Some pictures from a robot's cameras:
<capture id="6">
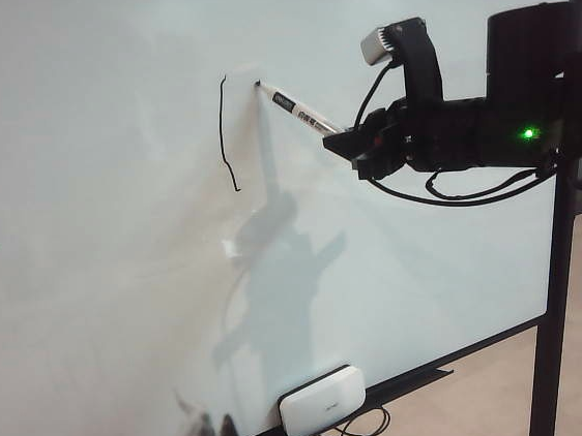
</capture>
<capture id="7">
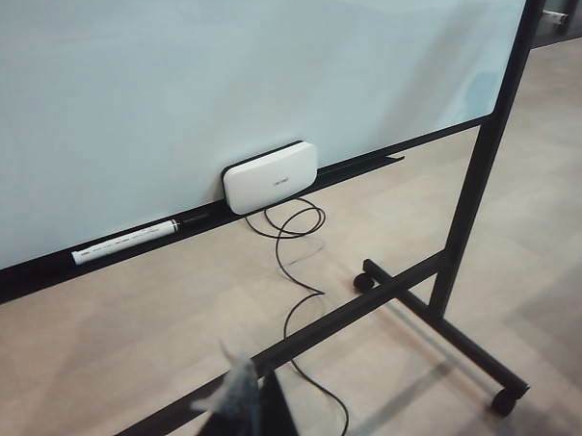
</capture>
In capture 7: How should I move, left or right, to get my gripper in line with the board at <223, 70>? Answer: Left.
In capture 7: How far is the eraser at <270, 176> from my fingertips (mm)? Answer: 440 millimeters.
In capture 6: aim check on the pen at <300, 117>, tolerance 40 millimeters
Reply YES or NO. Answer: NO.
